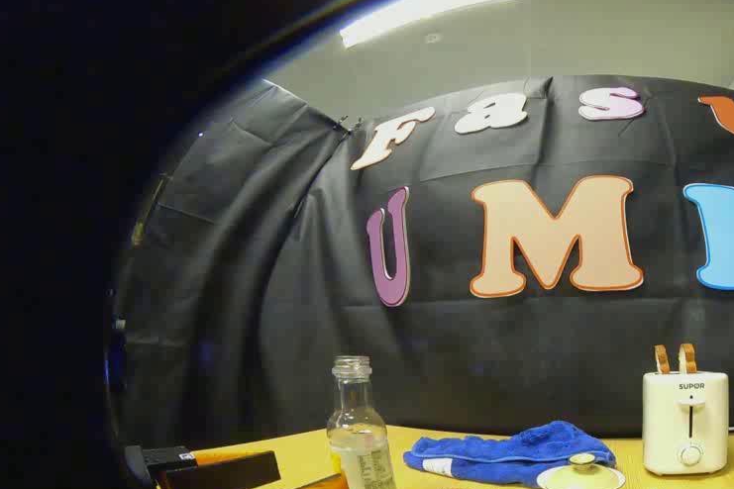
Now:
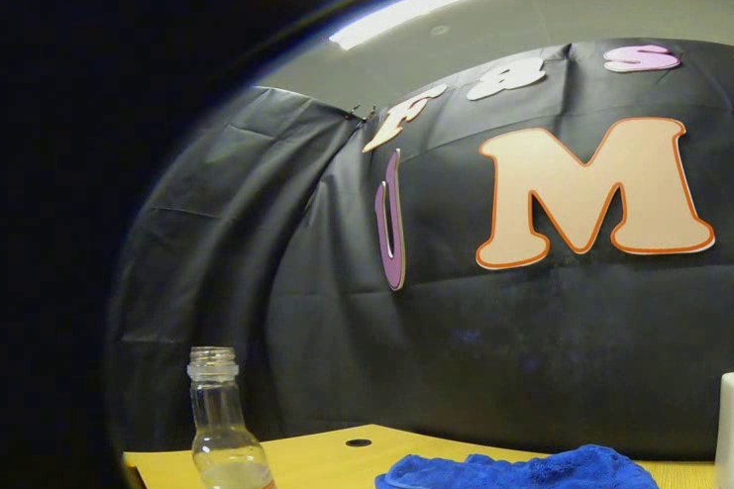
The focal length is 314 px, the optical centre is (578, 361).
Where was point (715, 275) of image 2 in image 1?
[642, 305]
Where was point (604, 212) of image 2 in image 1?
[566, 258]
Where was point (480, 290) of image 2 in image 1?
[468, 311]
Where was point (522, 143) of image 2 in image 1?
[506, 193]
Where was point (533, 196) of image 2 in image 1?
[514, 241]
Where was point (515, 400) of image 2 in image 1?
[495, 395]
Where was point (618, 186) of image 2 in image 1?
[577, 237]
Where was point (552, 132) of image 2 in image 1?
[530, 183]
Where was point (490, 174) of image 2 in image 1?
[480, 218]
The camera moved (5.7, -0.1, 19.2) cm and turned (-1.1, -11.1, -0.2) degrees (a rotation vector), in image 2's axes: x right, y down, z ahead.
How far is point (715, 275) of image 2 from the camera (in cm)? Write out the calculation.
In image 1: (642, 305)
Lens distortion: too large to triangulate
Depth by eye ~ 40.9 cm
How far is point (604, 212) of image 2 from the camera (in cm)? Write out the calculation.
In image 1: (566, 258)
Lens distortion: too large to triangulate
Depth by eye ~ 43.7 cm
